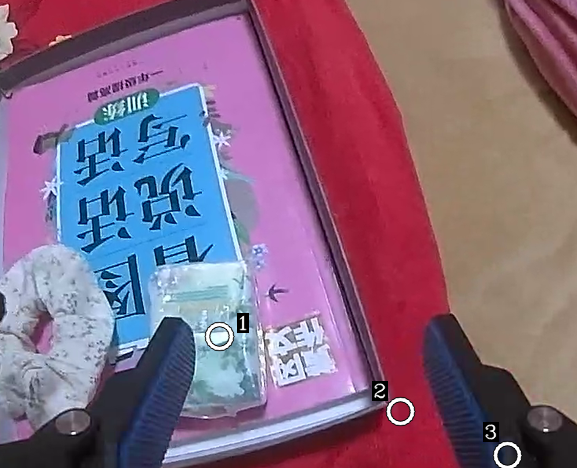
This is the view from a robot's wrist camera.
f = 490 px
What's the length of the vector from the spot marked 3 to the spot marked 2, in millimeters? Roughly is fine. ~160 mm
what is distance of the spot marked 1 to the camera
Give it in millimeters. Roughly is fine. ~226 mm
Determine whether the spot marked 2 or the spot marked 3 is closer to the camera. the spot marked 3
